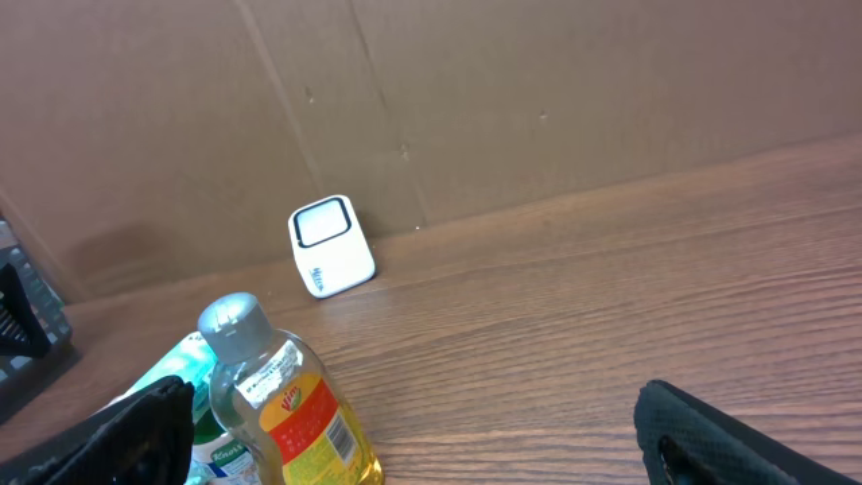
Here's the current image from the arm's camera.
The gripper's remaining advance to be level with the bottle at (279,404) is 9.8 cm.
Laterally, the bottle at (279,404) lies away from the gripper tips by 7.8 cm left.
Seen from the wrist camera, the bottle at (279,404) sits off the gripper axis vertically, at 10.1 cm down.
